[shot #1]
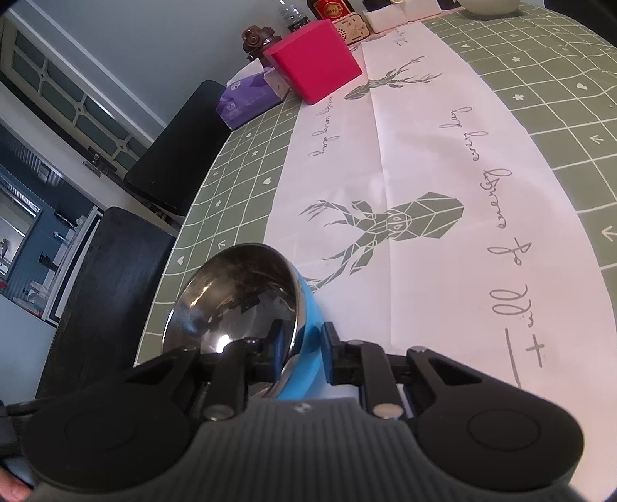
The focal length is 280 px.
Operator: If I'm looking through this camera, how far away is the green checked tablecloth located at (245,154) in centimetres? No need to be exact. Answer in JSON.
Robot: {"estimate_cm": 48}
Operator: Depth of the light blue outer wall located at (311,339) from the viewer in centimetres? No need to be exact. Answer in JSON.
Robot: {"estimate_cm": 14}
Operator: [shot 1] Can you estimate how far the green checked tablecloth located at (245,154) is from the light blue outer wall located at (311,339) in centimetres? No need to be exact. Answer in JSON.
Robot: {"estimate_cm": 42}
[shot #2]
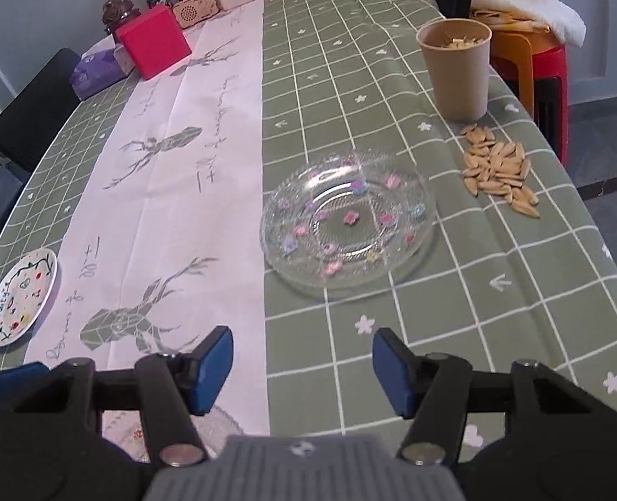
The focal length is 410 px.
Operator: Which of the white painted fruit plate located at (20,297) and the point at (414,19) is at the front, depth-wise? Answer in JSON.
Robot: {"estimate": "white painted fruit plate located at (20,297)"}
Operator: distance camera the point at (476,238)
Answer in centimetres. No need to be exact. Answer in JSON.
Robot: {"estimate_cm": 30}
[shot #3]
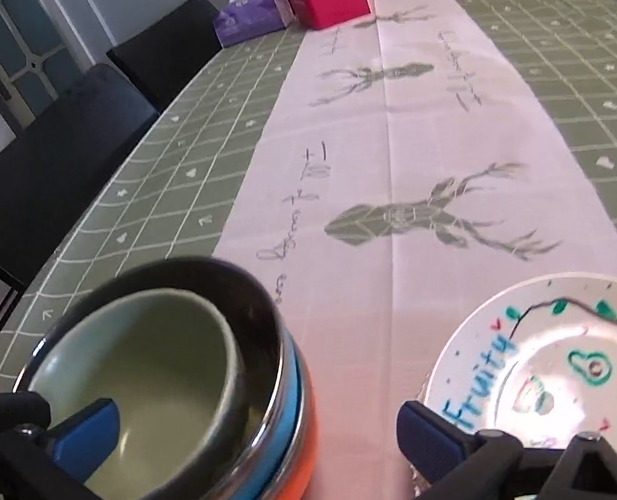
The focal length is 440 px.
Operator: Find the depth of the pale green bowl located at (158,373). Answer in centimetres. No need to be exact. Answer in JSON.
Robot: {"estimate_cm": 19}
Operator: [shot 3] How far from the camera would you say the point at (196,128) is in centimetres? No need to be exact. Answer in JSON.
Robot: {"estimate_cm": 59}
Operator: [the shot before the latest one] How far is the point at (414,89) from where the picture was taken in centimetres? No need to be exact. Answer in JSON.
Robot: {"estimate_cm": 44}
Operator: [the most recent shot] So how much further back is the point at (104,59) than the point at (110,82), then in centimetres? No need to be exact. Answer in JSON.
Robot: {"estimate_cm": 61}
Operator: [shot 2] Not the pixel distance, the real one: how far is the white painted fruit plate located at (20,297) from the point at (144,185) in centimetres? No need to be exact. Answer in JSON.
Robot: {"estimate_cm": 22}
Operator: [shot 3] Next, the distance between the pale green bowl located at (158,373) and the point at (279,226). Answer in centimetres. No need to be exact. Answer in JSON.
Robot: {"estimate_cm": 19}
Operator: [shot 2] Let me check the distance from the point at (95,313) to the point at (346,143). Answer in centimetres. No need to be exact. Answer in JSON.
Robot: {"estimate_cm": 32}
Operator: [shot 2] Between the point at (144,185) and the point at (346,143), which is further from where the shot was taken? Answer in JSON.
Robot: {"estimate": "point at (144,185)"}
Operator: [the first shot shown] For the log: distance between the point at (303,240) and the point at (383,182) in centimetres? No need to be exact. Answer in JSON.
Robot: {"estimate_cm": 9}
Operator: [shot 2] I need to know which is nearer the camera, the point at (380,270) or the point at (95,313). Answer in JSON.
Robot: {"estimate": "point at (380,270)"}
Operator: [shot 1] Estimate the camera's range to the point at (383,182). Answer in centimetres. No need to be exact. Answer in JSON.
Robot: {"estimate_cm": 26}
